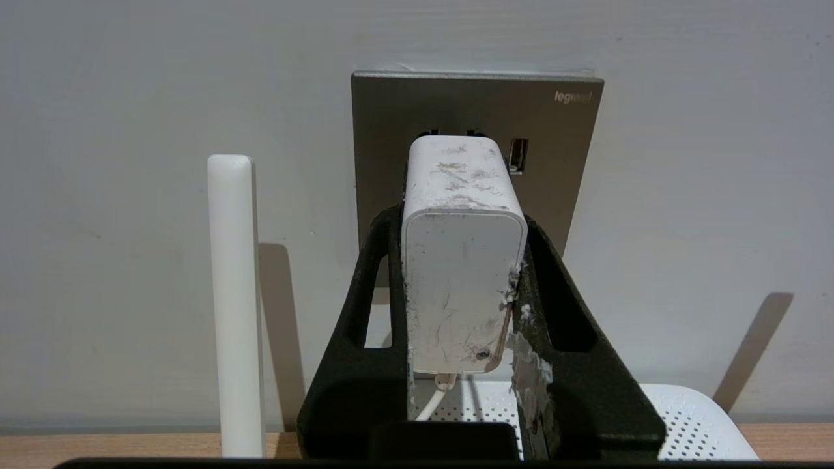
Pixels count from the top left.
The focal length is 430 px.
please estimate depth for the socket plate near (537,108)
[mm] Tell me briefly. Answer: From where the picture was taken, the socket plate near (537,108) is about 142 millimetres away.
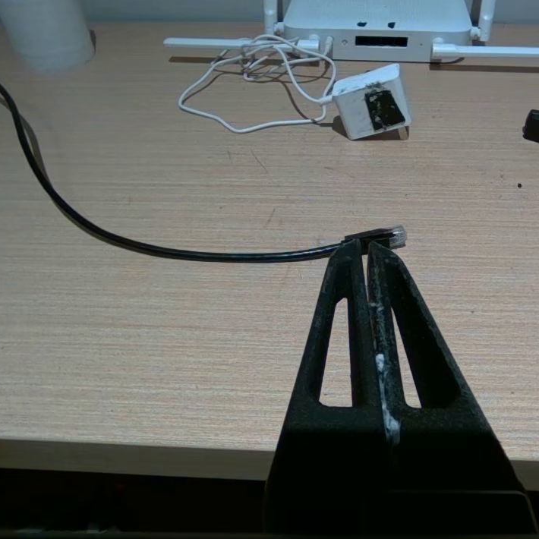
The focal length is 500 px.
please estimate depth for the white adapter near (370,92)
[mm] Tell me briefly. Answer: From where the picture was taken, the white adapter near (370,92) is about 430 millimetres away.
